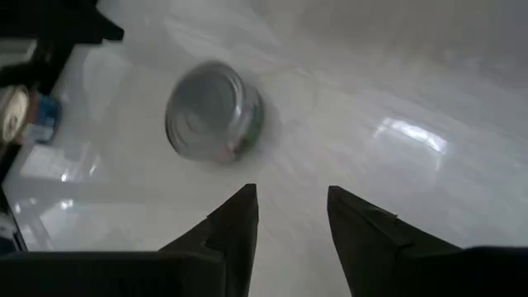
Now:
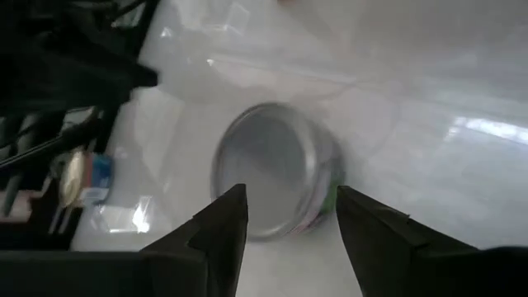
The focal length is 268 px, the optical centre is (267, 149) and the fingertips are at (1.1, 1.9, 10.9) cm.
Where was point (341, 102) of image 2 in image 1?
[276, 81]
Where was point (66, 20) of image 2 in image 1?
out of view
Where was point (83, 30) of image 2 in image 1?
out of view
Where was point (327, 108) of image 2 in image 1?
[261, 81]
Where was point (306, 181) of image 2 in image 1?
[235, 121]
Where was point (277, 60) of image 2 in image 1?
[225, 37]
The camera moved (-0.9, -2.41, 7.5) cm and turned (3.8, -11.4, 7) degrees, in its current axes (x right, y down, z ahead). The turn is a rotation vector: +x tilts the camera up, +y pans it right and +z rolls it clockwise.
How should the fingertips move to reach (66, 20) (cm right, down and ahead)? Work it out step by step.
Match in image 1: out of view, so can't triangulate
Depth ≈ 18.0 cm
Right of the camera ≈ -13.7 cm
Down from the camera ≈ -8.8 cm
Offset = (right, down, depth) - fingertips = (-13.7, -8.8, 18.0) - (1.1, 1.9, 10.9) = (-14.8, -10.7, 7.1) cm
Between the fingers? no
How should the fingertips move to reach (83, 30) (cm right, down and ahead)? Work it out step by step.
Match in image 1: out of view, so can't triangulate
Depth ≈ 18.3 cm
Right of the camera ≈ -12.8 cm
Down from the camera ≈ -8.3 cm
Offset = (right, down, depth) - fingertips = (-12.8, -8.3, 18.3) - (1.1, 1.9, 10.9) = (-13.9, -10.2, 7.4) cm
Between the fingers? no
